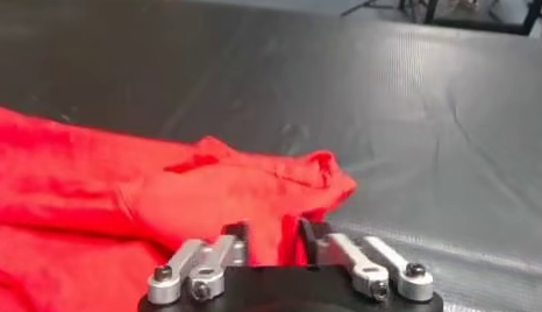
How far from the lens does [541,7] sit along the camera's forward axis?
6.271 ft

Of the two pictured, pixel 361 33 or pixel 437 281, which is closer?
pixel 437 281

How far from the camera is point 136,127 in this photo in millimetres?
370

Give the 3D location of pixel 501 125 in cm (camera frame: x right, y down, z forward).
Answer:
(21.9, -3.0, 36.9)

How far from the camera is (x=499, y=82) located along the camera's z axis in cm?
41.8

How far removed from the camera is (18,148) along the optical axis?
0.320 meters

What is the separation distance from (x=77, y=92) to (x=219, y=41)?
0.604 feet

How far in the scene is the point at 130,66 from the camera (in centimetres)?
44.9

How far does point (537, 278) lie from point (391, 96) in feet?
0.683

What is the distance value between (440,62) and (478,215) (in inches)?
8.72

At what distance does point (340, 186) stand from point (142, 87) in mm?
254

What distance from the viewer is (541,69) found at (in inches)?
17.16

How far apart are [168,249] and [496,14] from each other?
2692 millimetres

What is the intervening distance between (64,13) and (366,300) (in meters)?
0.602

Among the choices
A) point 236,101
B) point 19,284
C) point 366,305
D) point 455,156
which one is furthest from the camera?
point 236,101

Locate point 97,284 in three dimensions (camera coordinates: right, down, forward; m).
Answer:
(-0.117, 0.086, 0.257)

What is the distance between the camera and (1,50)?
0.482m

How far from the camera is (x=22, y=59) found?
0.465 meters

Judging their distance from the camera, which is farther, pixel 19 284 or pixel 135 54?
pixel 135 54

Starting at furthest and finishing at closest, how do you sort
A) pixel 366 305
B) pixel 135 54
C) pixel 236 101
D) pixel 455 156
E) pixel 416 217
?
pixel 135 54
pixel 236 101
pixel 455 156
pixel 416 217
pixel 366 305

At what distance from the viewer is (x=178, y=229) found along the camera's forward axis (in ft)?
0.849

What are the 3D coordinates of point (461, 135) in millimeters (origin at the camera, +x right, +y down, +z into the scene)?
(176, -19, 359)

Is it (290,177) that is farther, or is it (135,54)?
(135,54)
